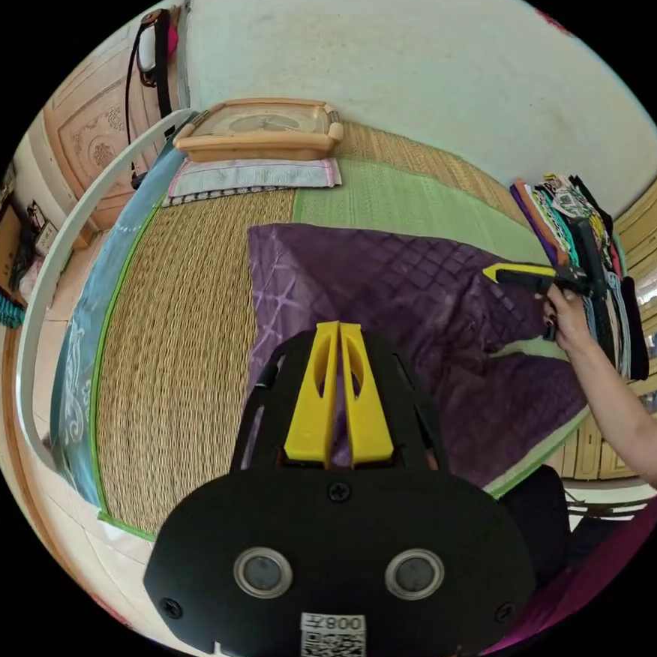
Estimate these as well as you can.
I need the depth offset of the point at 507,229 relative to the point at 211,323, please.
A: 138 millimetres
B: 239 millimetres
B: 239 millimetres
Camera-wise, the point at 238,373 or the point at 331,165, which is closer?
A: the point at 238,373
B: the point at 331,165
A: the point at 238,373
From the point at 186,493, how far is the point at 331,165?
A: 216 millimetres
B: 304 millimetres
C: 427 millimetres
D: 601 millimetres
D: 601 millimetres
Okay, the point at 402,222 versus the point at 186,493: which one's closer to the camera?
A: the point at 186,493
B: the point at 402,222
A: the point at 186,493
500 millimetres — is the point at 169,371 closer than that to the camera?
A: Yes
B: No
A: Yes
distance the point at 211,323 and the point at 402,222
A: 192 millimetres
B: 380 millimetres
B: 380 millimetres
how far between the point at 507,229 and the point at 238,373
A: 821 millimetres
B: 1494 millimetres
A: 821 millimetres
